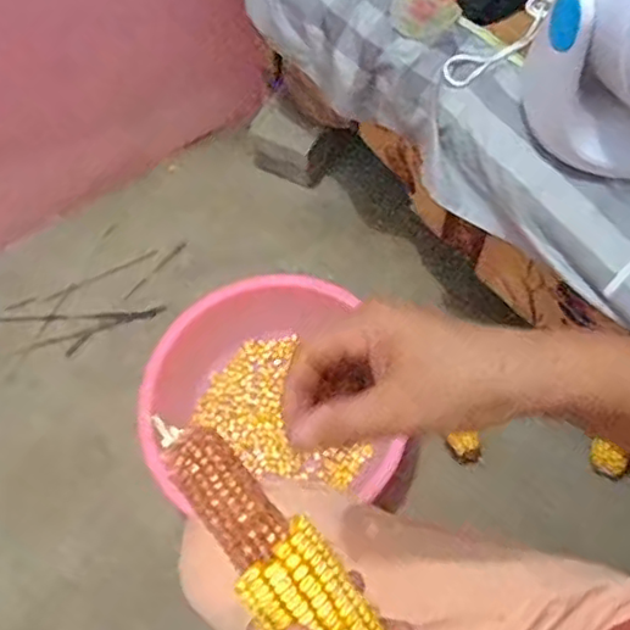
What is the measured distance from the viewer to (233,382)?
0.998 m

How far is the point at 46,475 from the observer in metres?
0.985

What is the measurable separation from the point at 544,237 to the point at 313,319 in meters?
0.354

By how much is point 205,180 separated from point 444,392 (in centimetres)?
86.6

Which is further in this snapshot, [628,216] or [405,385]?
[628,216]

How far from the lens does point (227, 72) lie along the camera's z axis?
105.5cm

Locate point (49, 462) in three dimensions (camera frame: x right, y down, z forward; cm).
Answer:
(-35.9, 19.4, 99.4)

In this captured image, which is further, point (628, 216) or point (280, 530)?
point (628, 216)

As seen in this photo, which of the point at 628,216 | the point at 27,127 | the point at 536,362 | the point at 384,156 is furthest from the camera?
the point at 27,127

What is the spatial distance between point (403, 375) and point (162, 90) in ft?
2.780

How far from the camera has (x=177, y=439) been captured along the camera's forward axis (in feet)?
1.194

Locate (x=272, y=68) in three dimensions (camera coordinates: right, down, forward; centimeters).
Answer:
(-6.5, -38.0, 104.9)

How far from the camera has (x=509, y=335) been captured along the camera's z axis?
34.7 centimetres

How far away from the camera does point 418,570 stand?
1.655 ft

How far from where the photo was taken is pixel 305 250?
1129 mm

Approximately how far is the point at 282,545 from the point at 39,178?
36.98 inches

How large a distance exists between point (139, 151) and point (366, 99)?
481 mm

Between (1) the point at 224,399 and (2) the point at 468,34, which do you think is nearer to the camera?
(2) the point at 468,34

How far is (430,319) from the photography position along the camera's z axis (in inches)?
14.05

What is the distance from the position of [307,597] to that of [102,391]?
75.3 cm

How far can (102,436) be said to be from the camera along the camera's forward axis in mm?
1004

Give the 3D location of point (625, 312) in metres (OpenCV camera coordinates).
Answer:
(0.296, -0.005, 0.675)

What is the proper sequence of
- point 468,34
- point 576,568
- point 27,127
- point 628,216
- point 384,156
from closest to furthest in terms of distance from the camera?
point 576,568 → point 628,216 → point 468,34 → point 384,156 → point 27,127
